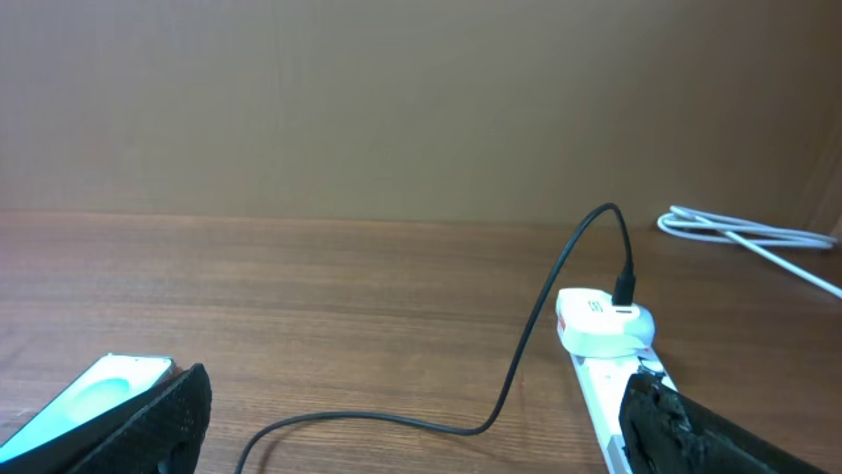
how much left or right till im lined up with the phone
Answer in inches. Left by 9.4 inches
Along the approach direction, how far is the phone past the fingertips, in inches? 7.5 inches
